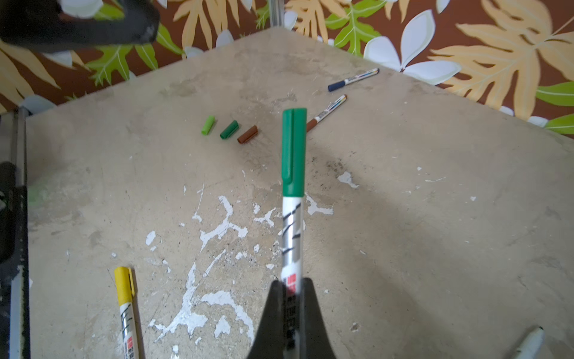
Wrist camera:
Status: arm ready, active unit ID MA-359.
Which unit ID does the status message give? MA-359
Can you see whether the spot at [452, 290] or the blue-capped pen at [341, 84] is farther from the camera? the blue-capped pen at [341, 84]
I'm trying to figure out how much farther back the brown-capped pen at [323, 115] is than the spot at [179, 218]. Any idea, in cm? 10.2 centimeters
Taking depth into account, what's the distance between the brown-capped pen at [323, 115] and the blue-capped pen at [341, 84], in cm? 11.3 centimeters
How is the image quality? The light is soft and a bit dim, and the image is slightly blurry but still readable.
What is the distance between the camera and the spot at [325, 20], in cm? 60.0 centimeters
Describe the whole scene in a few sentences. A dark gripper holds an upright white marker with a green cap above a worn, greyish-brown surface with pale chipped patches. Other markers and a few loose caps are scattered on the surface. Behind it is a brown covering patterned with yellow, green and white leaves.
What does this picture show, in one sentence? It shows a gripper holding a marker over a scuffed tabletop where more markers and some small caps are lying around.
